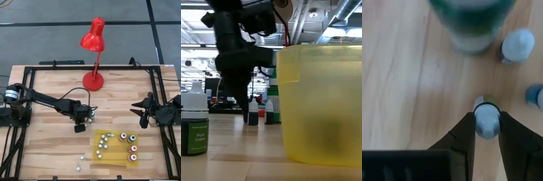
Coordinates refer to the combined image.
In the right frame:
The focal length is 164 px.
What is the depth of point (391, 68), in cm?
12.7
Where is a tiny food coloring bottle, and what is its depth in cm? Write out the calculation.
Pixel: (486, 119)
Edges: (475, 117), (499, 117)
Size in the image = 499 - 475 = 24 px
Actual size ≈ 1.4 cm
Distance = focal length * actual size / size in the image = 164 * 1.4 / 24 = 9.6 cm
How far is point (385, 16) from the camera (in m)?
0.124
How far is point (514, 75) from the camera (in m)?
0.126
